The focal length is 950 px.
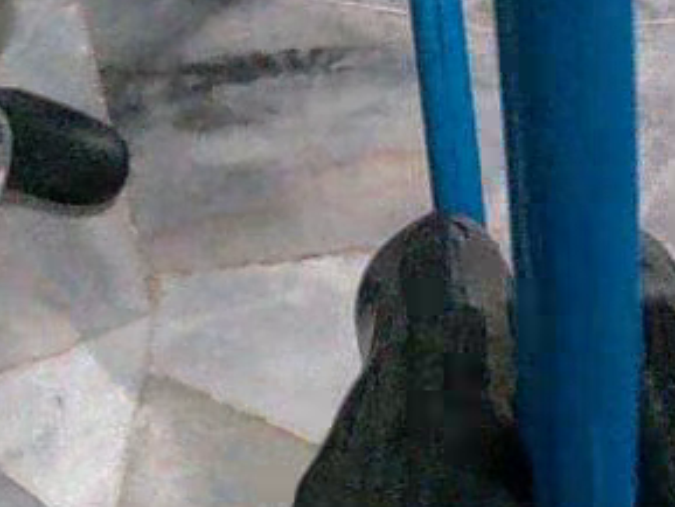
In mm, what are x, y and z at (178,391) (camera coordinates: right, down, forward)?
(-123, 109, 768)

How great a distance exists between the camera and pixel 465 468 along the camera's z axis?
0.197 feet

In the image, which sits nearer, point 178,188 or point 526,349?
point 526,349

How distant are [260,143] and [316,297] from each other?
0.128 metres

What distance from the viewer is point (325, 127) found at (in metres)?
0.735

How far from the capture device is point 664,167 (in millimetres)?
765

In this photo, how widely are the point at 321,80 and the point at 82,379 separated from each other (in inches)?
11.42

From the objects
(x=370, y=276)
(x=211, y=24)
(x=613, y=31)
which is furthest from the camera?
(x=211, y=24)

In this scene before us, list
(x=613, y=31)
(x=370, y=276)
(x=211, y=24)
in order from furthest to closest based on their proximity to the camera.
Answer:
(x=211, y=24), (x=370, y=276), (x=613, y=31)

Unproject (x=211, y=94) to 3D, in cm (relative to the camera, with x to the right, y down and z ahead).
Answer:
(-9.3, -11.9, 72.5)

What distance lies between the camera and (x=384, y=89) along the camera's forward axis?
2.408 feet

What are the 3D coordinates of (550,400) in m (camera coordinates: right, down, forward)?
(0.013, 0.009, 0.057)

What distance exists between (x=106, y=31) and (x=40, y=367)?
0.255m

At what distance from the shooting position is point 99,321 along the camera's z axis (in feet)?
2.419

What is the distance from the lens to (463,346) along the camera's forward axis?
69 millimetres

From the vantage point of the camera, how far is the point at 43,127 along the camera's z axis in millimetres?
658

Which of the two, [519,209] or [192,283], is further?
[192,283]

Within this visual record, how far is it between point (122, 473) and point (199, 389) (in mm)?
87

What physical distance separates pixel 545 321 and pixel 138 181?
69.3cm

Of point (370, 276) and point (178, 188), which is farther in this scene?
point (178, 188)

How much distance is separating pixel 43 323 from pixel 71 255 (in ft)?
0.182

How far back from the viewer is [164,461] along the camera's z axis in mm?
776

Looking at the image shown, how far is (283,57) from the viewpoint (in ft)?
2.380
